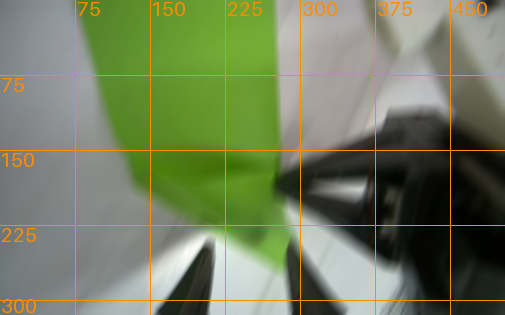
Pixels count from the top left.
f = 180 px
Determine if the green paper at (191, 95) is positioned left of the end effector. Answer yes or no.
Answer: Yes.
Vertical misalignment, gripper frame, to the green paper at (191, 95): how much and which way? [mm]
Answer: Up by 70mm.
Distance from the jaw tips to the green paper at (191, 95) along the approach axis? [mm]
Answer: ~46mm.
